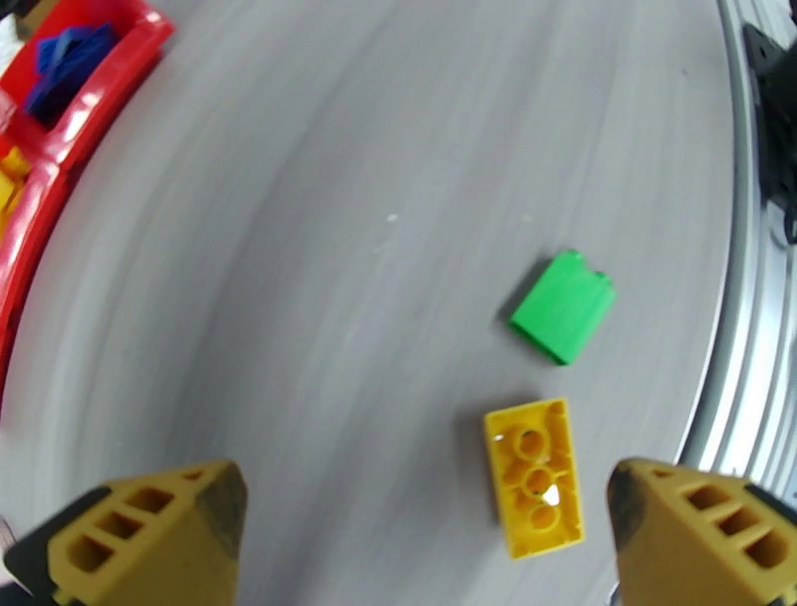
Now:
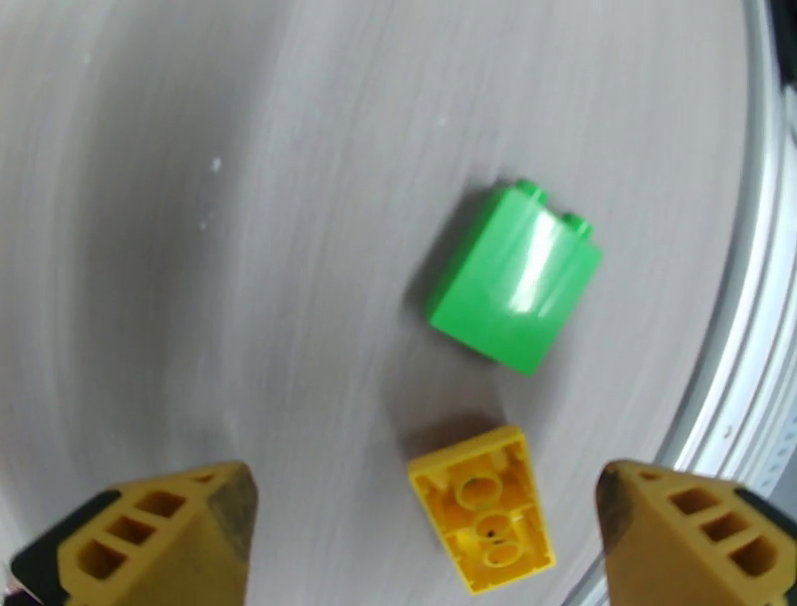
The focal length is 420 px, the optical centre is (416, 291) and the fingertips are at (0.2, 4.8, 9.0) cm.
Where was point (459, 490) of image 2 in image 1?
[518, 440]
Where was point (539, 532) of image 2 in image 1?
[573, 498]
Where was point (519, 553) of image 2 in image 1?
[556, 520]
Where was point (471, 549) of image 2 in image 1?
[519, 507]
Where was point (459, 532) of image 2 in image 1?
[512, 486]
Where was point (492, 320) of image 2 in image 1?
[550, 324]
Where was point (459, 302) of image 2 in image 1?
[531, 309]
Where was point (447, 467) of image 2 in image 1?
[514, 414]
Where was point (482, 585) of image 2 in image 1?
[523, 551]
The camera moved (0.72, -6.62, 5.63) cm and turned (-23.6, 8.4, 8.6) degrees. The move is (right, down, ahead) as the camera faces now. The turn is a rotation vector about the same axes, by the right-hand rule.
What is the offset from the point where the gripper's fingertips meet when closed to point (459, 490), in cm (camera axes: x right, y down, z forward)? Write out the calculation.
Same point in image 1: (518, 440)
Lens distortion: small
With the camera's turn undone = (518, 440) rotated by (23.6, -8.4, -8.6) degrees = (458, 249)
Shift in y = 249 - 490 = -241 px
Pixels from centre = 249 - 291 = -42 px
Depth = (focal length × move down - pixels from centre × move ahead) / shift = (420 × (-6.62) - (-42) × 5.63) / (-241) = (-2780.4 - (-236.46)) / (-241) = -2543.94 / (-241) = 10.6 cm
Right of the camera ≈ 1.2 cm
Down from the camera ≈ 5.6 cm
From the fingertips = (right, down, depth) - fingertips = (1.2, 5.6, 10.6) - (0.2, 4.8, 9.0) = (1.0, 0.8, 1.6) cm
Between the fingers? maybe
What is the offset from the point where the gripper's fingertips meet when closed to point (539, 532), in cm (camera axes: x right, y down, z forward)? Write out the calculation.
Same point in image 1: (573, 498)
Lens distortion: small
With the camera's turn undone = (573, 498) rotated by (23.6, -8.4, -8.6) degrees = (508, 289)
Shift in y = 289 - 532 = -243 px
Pixels from centre = 289 - 291 = -2 px
Depth = (focal length × move down - pixels from centre × move ahead) / shift = (420 × (-6.62) - (-2) × 5.63) / (-243) = (-2780.4 - (-11.26)) / (-243) = -2769.14 / (-243) = 11.4 cm
Right of the camera ≈ 4.0 cm
Down from the camera ≈ 7.9 cm
From the fingertips = (right, down, depth) - fingertips = (4.0, 7.9, 11.4) - (0.2, 4.8, 9.0) = (3.8, 3.1, 2.4) cm
Between the fingers? no
